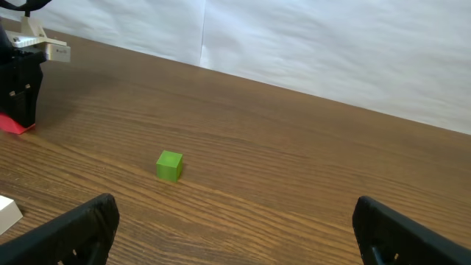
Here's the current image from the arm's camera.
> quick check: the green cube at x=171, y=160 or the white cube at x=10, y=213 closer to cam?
The white cube
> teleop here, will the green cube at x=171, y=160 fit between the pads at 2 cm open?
Nope
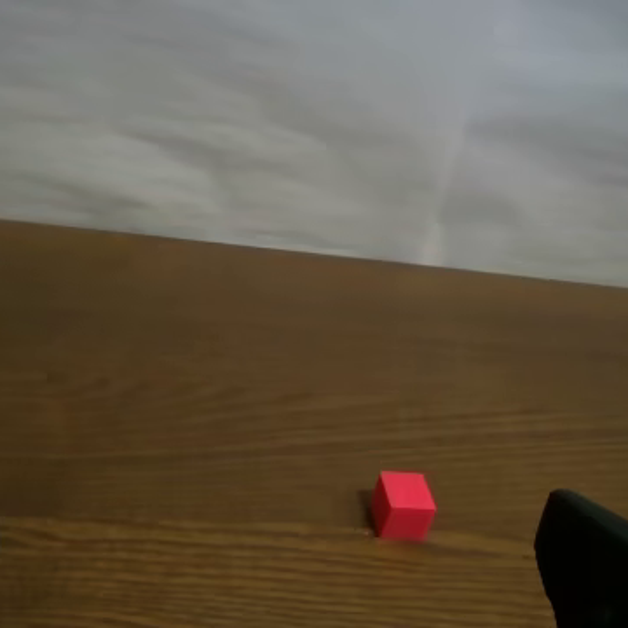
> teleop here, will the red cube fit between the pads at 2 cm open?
Nope
